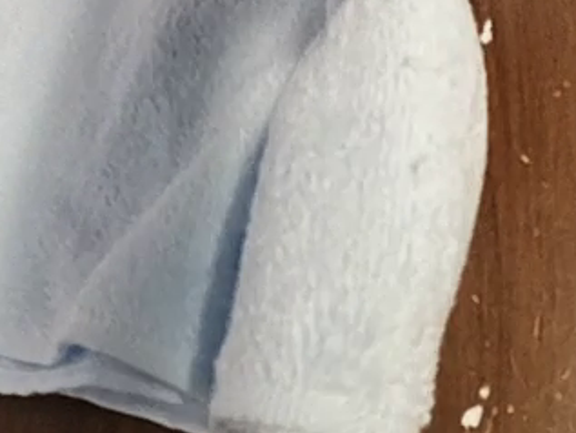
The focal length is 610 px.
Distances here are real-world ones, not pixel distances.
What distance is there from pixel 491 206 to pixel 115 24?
12.6cm

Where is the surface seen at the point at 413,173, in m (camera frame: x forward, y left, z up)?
(0.095, -0.020, 0.007)

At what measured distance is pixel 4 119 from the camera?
0.187 meters

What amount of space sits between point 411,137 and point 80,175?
10.5 centimetres

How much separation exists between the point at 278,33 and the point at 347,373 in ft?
0.347

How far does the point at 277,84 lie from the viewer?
0.500 ft

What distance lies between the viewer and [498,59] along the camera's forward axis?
0.158m

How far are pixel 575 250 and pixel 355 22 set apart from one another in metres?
0.074

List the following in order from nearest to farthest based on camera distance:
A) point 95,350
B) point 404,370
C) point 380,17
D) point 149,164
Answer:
point 404,370 → point 380,17 → point 95,350 → point 149,164

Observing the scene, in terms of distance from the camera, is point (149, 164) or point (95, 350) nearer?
point (95, 350)

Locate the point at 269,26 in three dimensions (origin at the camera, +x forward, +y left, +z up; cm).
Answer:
(16.2, 0.5, 5.2)

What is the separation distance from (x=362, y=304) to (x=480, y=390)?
0.058 meters

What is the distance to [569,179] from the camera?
0.460ft

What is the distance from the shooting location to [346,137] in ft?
0.322

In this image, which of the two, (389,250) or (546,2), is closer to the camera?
(389,250)

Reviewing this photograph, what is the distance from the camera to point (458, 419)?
0.126 meters

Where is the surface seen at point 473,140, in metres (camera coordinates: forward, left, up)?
(0.105, -0.033, 0.014)

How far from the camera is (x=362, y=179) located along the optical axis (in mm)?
94

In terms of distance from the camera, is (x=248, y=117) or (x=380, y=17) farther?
(x=248, y=117)

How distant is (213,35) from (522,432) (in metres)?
0.130

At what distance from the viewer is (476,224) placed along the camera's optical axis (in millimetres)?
142

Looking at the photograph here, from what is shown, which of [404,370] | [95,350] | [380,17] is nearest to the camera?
[404,370]

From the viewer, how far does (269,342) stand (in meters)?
0.085
